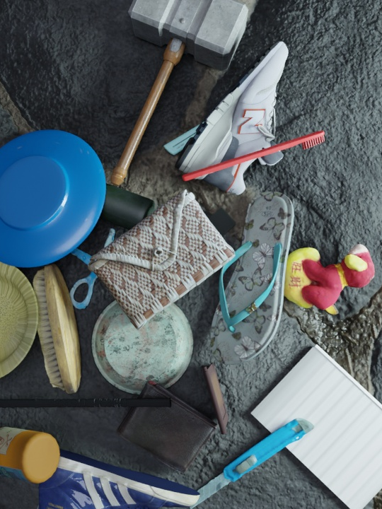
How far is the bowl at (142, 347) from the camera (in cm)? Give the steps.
Opposite edges: (91, 347), (193, 347)
True span across the line of sight ≈ 15.2 cm
Apparent span = 193 − 91 = 102 px
Focal length ≈ 650 px
Depth = focal length × true span ÷ apparent span = 650 × 15.2 ÷ 102 = 96.9 cm
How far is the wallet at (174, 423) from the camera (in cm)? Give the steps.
Opposite edges: (129, 409), (196, 455)
True span across the line of sight ≈ 12.0 cm
Apparent span = √((196 − 129)² + (455 − 409)²) = 81 px
Depth = focal length × true span ÷ apparent span = 650 × 12.0 ÷ 81 = 96.3 cm
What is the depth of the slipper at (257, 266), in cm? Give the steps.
Opposite edges: (285, 195), (231, 363)
True span across the line of sight ≈ 25.9 cm
Apparent span = √((285 − 231)² + (363 − 195)²) = 176 px
Depth = focal length × true span ÷ apparent span = 650 × 25.9 ÷ 176 = 95.7 cm
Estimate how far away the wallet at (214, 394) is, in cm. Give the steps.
Opposite edges: (207, 365), (226, 433)
True span across the line of sight ≈ 10.0 cm
Apparent span = √((226 − 207)² + (433 − 365)²) = 71 px
Depth = focal length × true span ÷ apparent span = 650 × 10.0 ÷ 71 = 91.5 cm
